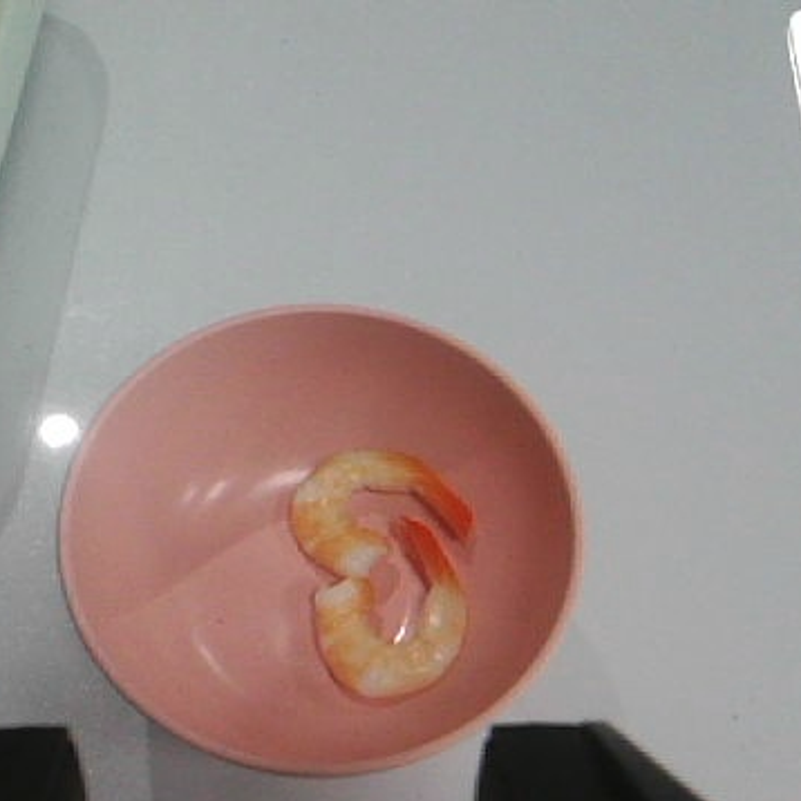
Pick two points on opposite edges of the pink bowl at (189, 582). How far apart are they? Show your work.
Physical size ≈ 13.3 cm
Opposite edges: (61, 540), (578, 540)
Apparent size = 578 - 61 = 517 px
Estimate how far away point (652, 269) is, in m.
0.390
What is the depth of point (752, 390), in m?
0.366
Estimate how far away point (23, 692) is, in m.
0.329
